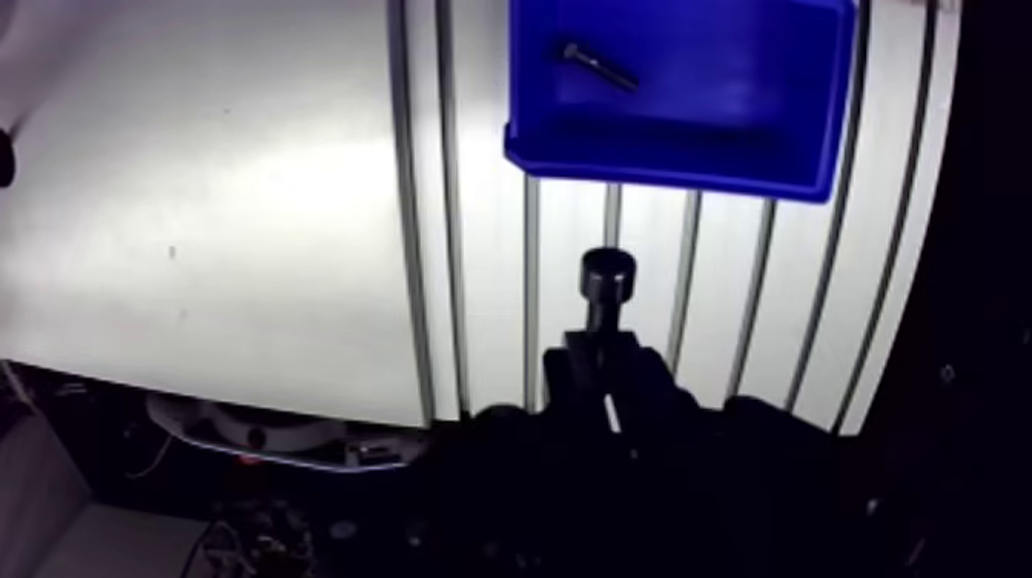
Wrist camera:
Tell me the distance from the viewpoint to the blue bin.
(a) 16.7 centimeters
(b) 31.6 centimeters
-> (b) 31.6 centimeters
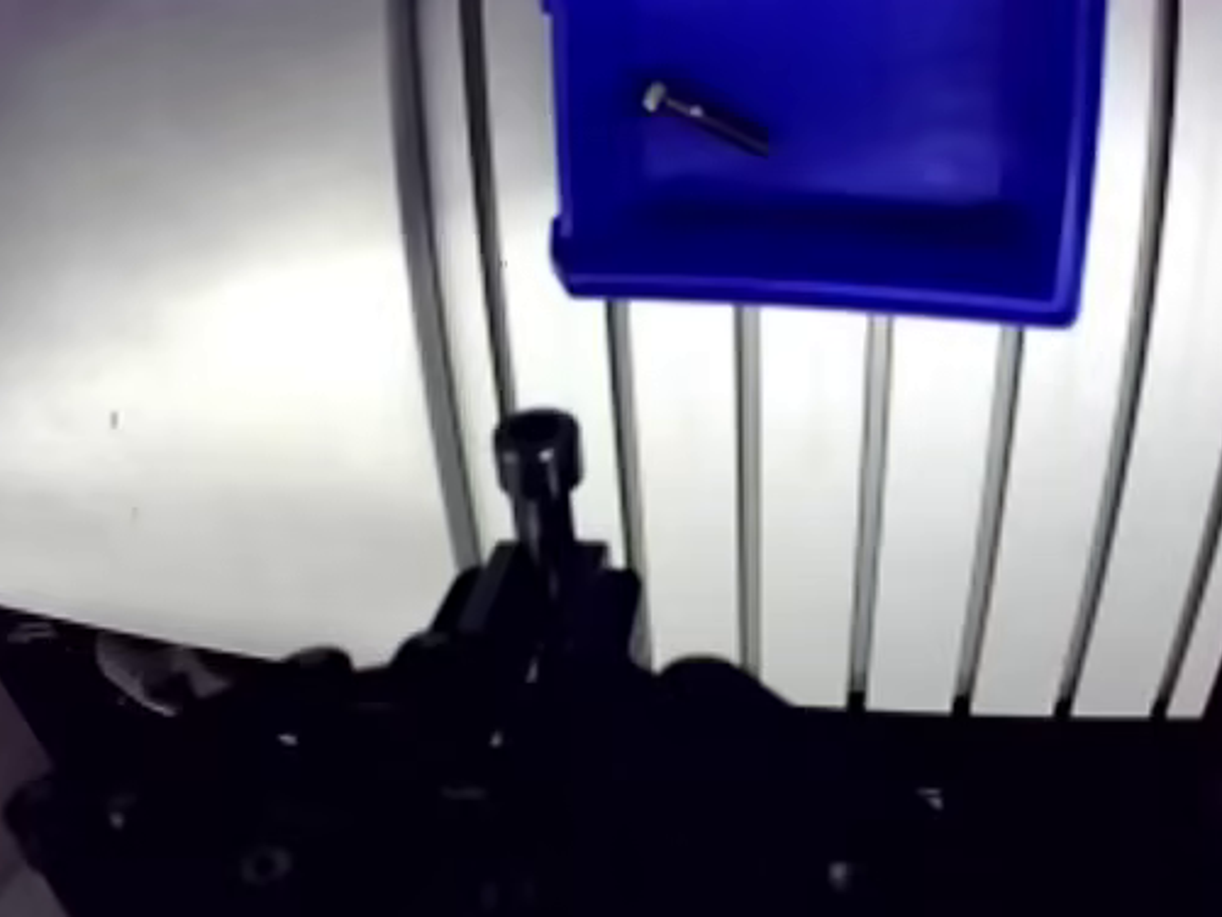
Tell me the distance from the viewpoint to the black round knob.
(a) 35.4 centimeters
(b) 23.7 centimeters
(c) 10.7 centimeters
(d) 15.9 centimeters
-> (d) 15.9 centimeters
